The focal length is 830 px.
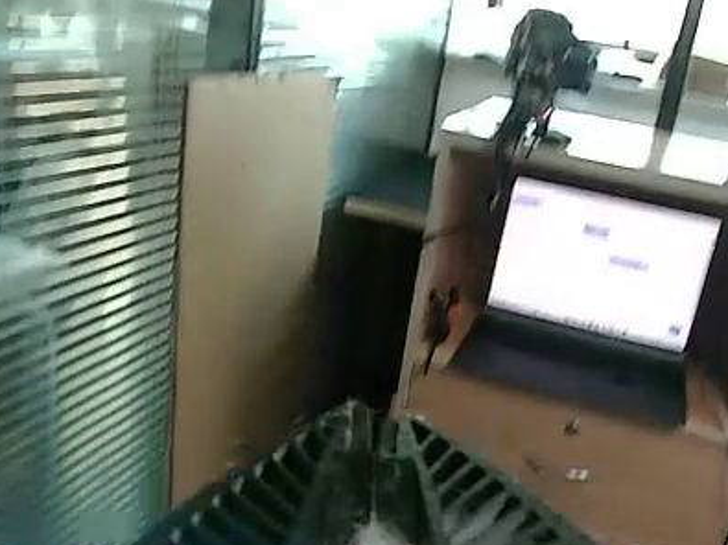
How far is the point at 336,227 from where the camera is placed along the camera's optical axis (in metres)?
1.588

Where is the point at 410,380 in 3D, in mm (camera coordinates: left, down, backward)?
(-67, 157, -1199)

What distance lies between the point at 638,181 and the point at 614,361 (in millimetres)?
338

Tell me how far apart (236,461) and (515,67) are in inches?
30.91

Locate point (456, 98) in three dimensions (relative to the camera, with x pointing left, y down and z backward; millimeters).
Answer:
(-225, -424, -2027)

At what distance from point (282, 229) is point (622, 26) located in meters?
1.151

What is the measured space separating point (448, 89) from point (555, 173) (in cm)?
81.5

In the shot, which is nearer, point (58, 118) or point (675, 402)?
point (58, 118)

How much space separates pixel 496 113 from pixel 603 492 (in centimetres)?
57.2

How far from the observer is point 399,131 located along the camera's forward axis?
6.087 feet

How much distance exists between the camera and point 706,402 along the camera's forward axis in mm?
1166

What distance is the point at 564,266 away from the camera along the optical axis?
1.295 m

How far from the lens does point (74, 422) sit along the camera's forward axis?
1064 millimetres

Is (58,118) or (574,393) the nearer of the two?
(58,118)

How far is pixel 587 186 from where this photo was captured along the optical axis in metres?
1.252

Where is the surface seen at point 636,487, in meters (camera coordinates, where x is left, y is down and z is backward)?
(-0.385, 0.304, -1.142)

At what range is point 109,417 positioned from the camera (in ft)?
3.672

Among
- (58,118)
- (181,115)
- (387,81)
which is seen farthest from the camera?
(387,81)

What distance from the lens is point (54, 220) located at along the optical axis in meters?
0.963

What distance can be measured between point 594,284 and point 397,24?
0.727m

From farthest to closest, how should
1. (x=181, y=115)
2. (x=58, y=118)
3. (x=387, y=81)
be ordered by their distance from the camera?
(x=387, y=81), (x=181, y=115), (x=58, y=118)

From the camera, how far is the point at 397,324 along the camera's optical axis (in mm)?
1868

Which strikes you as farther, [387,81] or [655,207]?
[387,81]
